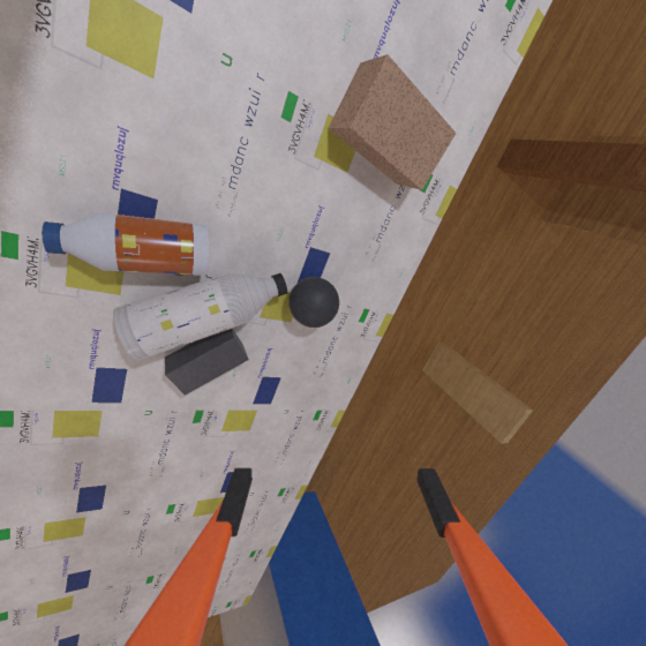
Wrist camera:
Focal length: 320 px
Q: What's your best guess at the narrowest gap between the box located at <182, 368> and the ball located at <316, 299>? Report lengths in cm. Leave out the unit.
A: 8.6
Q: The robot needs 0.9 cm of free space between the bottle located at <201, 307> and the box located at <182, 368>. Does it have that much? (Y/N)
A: Y
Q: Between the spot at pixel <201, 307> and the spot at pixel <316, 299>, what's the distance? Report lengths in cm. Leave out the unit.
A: 14.6
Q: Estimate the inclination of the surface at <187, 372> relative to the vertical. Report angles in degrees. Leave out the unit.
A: 89
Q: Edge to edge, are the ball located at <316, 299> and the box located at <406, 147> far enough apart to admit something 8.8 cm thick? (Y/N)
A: Y
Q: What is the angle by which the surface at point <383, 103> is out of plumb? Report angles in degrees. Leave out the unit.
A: 90
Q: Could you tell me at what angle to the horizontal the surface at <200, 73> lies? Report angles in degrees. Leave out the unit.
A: 0
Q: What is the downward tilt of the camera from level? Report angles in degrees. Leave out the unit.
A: 51
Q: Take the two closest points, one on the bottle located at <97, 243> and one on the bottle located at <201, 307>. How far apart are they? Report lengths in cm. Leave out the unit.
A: 0.9
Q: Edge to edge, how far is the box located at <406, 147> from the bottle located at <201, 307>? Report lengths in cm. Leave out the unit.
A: 18.3
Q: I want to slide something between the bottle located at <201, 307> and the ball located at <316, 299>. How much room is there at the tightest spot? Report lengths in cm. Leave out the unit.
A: 0.9
